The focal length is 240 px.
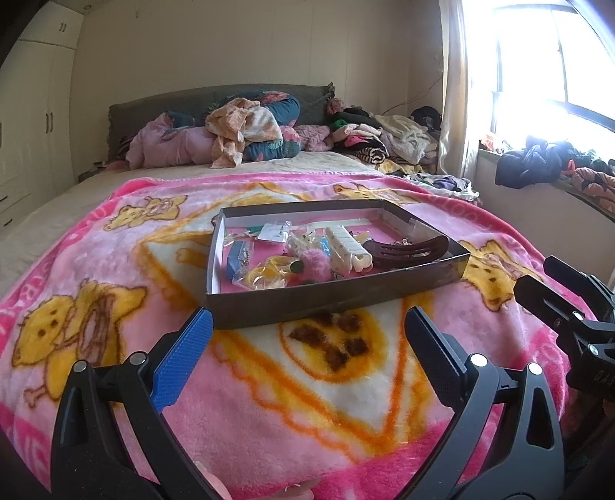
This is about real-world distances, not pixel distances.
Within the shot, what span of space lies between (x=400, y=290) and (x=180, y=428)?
23.4cm

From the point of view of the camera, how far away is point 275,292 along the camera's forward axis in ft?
0.612

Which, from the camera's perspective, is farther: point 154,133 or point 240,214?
point 154,133

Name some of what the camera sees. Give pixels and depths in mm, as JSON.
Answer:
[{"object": "fleecy pink blanket", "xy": [115, 269], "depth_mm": 250}, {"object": "ribbed white clip", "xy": [348, 246], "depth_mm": 256}, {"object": "shallow dark cardboard box", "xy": [331, 298], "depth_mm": 206}, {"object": "fuzzy pink pom-pom", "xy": [313, 264], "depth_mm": 239}]

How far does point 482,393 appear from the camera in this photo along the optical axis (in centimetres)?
4.4

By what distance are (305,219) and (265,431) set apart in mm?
337

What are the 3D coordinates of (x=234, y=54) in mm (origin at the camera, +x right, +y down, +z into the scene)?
(-691, -1824, 1638)

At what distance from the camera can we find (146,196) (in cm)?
54.4

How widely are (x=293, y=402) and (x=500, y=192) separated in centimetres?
188.6

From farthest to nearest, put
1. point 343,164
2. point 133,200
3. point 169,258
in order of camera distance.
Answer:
point 343,164 → point 133,200 → point 169,258

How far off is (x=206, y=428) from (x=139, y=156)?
166.2 cm

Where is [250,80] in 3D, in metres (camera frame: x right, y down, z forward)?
(-0.537, -1.556, 1.812)

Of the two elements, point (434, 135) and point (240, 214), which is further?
point (434, 135)

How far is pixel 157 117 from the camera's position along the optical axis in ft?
5.090

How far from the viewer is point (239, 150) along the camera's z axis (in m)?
1.145

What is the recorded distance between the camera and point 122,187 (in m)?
0.564

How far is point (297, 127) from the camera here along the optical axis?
1692 millimetres

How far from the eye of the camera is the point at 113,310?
0.172 metres
